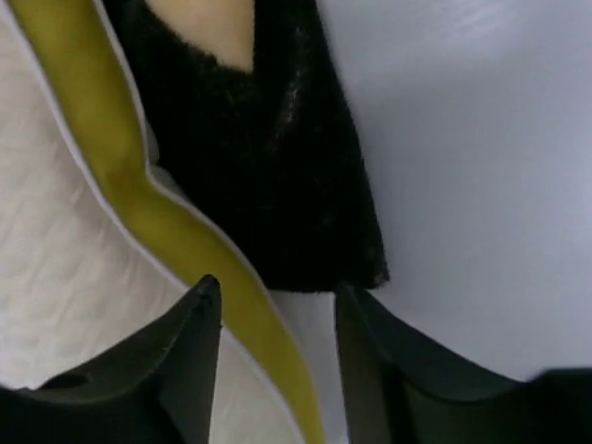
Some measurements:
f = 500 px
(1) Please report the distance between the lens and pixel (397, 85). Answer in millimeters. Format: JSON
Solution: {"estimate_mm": 177}
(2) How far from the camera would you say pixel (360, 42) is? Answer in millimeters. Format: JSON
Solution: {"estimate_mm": 175}
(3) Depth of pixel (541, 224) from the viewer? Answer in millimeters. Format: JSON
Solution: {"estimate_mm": 179}
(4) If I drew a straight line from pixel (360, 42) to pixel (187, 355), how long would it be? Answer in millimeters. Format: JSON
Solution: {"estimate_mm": 127}
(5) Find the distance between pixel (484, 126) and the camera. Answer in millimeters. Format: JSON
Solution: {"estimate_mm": 172}
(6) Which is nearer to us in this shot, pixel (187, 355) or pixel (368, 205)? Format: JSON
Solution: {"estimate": "pixel (187, 355)"}
